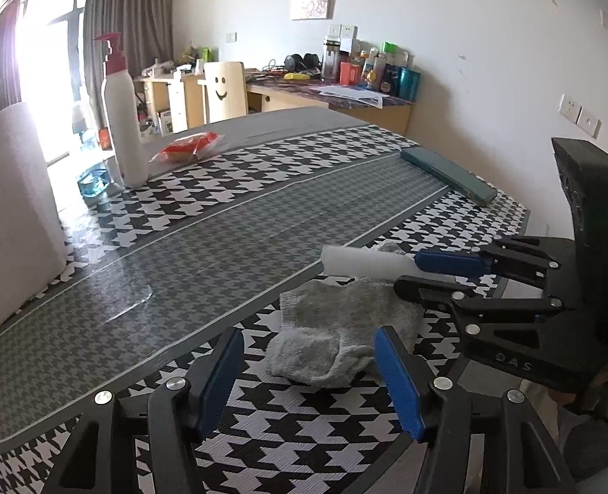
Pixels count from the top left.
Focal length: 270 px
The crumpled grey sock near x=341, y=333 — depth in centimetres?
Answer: 15.0cm
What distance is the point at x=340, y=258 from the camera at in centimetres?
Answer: 18.1cm
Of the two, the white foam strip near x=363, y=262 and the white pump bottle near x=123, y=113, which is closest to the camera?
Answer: The white foam strip
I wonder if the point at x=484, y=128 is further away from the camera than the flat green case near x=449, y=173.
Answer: Yes
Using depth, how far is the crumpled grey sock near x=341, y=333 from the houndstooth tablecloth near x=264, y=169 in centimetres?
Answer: 22.9cm
